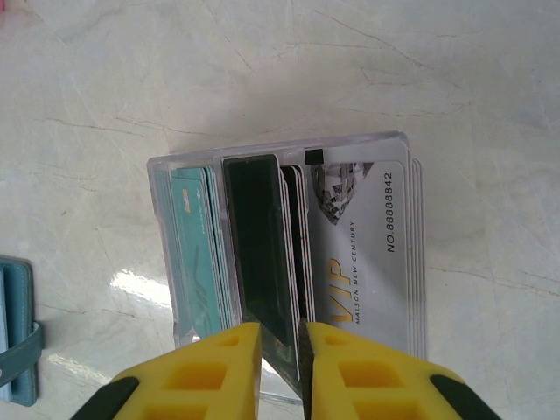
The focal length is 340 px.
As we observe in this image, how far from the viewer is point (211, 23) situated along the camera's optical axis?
0.558 ft

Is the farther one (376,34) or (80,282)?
(80,282)

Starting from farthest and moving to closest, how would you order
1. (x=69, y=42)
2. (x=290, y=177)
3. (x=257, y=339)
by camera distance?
(x=69, y=42) → (x=290, y=177) → (x=257, y=339)

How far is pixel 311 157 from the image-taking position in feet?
0.42

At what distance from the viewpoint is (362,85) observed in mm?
161

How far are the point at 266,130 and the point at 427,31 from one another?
85 mm

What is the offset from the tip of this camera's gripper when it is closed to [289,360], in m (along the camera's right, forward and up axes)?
(0.003, 0.036, -0.021)

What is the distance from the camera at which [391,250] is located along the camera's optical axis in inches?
4.18

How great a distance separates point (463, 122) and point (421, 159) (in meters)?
0.02

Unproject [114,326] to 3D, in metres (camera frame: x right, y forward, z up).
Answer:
(-0.103, 0.217, -0.074)

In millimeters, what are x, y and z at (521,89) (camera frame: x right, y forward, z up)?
(107, 148, 53)

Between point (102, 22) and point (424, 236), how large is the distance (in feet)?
0.66

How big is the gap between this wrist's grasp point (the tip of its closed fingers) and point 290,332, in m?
0.03

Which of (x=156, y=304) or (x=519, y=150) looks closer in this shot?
(x=519, y=150)

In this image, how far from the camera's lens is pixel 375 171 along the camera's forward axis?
4.17 inches

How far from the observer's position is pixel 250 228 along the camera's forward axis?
0.419ft

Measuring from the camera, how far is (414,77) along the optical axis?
15.6 centimetres

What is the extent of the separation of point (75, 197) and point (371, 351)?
198 mm

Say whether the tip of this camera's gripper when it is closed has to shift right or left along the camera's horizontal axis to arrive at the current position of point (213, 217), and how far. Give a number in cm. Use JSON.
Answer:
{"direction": "left", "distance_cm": 2.6}

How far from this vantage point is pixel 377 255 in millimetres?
111

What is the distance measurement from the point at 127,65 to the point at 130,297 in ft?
0.44

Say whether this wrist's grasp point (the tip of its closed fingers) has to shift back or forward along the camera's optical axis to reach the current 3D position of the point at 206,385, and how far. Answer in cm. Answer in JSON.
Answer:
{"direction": "back", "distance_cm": 2.2}

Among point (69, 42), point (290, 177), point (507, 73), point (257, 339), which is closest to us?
point (257, 339)

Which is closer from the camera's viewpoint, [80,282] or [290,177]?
[290,177]

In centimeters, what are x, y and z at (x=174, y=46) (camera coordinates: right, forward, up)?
(-5.2, 17.6, 8.5)

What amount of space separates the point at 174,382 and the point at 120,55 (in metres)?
0.18

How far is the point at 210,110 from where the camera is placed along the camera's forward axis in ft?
0.59
